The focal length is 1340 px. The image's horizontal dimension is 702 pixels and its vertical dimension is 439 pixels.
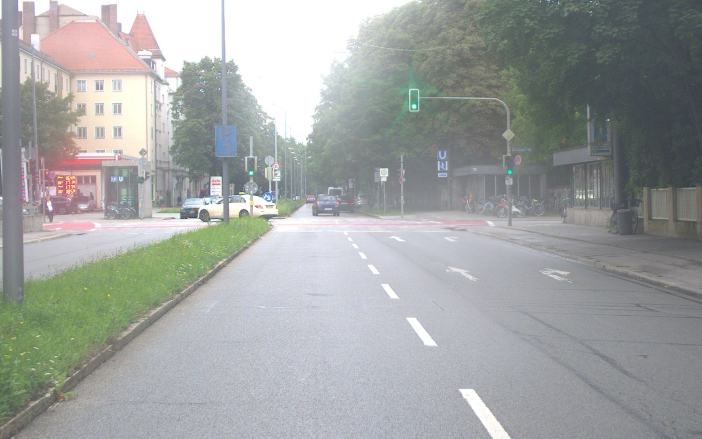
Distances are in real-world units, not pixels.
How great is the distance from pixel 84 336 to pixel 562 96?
24241mm

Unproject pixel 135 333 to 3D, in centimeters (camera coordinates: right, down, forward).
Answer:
(-216, 113, 1341)

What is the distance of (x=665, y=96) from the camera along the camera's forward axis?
38.8m

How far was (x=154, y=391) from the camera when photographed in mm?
10247

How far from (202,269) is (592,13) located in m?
11.4

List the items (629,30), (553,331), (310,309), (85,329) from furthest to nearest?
(629,30), (310,309), (553,331), (85,329)

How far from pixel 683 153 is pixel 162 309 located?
2508 cm

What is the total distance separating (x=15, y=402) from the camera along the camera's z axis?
8.29m

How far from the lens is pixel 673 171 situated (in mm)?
39885

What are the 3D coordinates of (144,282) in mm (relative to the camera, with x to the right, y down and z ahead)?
(-2514, 761, 16298)

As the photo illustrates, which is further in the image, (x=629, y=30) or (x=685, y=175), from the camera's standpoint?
(x=685, y=175)

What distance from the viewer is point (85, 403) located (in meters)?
9.53

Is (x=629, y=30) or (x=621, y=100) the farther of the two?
(x=621, y=100)

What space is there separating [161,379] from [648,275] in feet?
54.6

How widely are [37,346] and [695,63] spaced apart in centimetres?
2766

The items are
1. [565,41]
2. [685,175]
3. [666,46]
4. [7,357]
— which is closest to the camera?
[7,357]

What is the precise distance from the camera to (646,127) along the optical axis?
40.4 meters

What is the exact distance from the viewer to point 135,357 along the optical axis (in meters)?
12.3

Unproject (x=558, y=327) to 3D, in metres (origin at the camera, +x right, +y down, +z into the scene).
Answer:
(2.36, 1.22, 15.23)

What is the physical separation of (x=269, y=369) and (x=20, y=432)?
3.58m

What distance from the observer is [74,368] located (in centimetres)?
1011

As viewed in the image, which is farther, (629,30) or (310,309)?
(629,30)

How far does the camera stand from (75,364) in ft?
33.6
